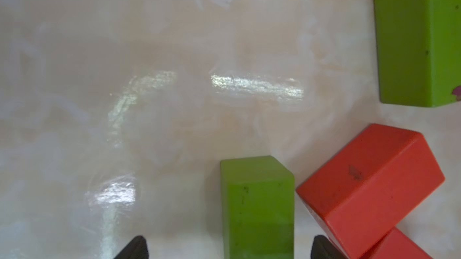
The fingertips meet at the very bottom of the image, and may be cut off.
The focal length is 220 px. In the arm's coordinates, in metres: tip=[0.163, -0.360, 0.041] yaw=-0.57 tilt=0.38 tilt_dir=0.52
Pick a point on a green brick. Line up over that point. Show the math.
Green brick: at (257, 235)
Spot straight below the gripper: (231, 245)
Offset right in the image ≈ 0.010 m
Offset up in the image ≈ 0.007 m
Image right, in the arm's axes = (cos(yaw), sin(yaw)) = (cos(-0.57), sin(-0.57)) = (0.842, -0.540)
Image up, in the arm's axes = (-sin(yaw), cos(yaw)) = (0.540, 0.842)
Move = offset right × image right + offset up × image up = 0.010 × (0.842, -0.540) + 0.007 × (0.540, 0.842) = (0.012, 0.000) m
Goal = tip + move = (0.163, -0.360) + (0.012, 0.000) = (0.175, -0.360) m
Distance to move = √(0.012² + 0.000²) = 0.012 m
Lined up before moving (within 0.02 m)? 0.012 < 0.02, so yes
